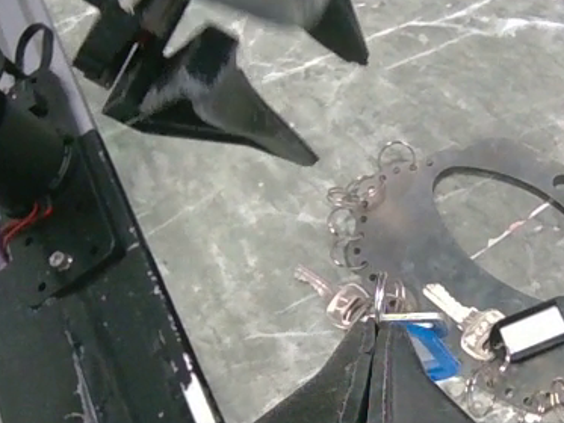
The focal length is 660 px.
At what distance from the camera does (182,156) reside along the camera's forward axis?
0.457 metres

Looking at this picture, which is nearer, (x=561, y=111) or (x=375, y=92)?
(x=561, y=111)

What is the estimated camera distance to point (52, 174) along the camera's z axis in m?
0.469

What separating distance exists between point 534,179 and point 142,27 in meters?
0.208

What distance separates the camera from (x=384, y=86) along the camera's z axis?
1.340ft

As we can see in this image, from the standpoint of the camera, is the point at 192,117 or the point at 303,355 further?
the point at 303,355

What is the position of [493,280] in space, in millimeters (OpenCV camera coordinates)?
(107, 35, 318)

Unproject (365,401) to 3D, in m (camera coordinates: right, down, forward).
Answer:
(0.012, 0.028, 0.094)

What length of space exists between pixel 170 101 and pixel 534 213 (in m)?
0.189

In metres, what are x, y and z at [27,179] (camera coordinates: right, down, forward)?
(-0.159, -0.020, 0.460)

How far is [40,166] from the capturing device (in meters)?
0.462

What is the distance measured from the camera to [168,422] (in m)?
0.366

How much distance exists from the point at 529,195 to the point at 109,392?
0.259 m

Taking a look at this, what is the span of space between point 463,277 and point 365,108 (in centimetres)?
13.3

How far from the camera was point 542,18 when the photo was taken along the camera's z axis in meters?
0.380

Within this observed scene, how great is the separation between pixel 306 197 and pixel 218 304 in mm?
80

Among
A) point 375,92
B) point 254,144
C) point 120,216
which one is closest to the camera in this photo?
point 254,144

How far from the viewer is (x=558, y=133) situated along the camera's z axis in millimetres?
340

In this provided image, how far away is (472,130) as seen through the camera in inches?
14.37

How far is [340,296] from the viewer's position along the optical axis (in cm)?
35.4

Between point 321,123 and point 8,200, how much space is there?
21.1cm

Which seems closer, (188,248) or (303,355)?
(303,355)

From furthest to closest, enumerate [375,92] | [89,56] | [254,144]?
[375,92] → [254,144] → [89,56]
